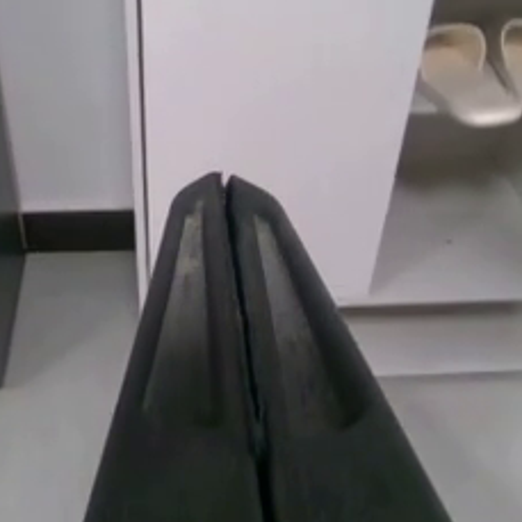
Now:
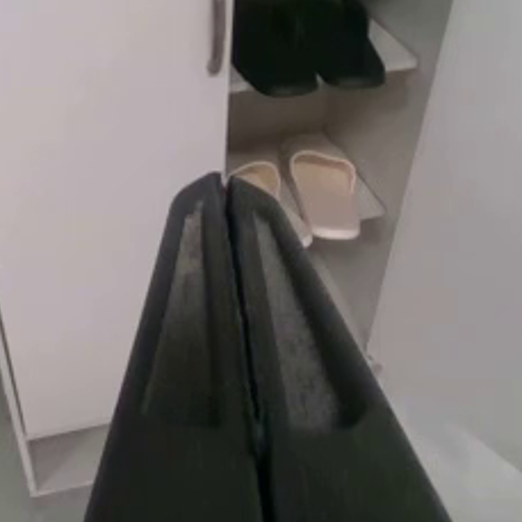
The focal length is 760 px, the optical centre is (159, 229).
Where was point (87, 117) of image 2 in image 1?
out of view
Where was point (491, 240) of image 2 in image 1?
out of view
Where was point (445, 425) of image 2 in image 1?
out of view
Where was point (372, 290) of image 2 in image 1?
out of view
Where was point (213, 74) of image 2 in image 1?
out of view
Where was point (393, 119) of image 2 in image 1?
out of view
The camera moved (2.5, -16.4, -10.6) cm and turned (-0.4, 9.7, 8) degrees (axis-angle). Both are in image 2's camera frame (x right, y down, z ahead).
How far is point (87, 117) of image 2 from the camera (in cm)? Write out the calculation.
Match in image 1: out of view, so can't triangulate
Estimated depth ≈ 67.6 cm
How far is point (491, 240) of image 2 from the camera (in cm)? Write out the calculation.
Match in image 1: out of view, so can't triangulate
Estimated depth ≈ 77.3 cm
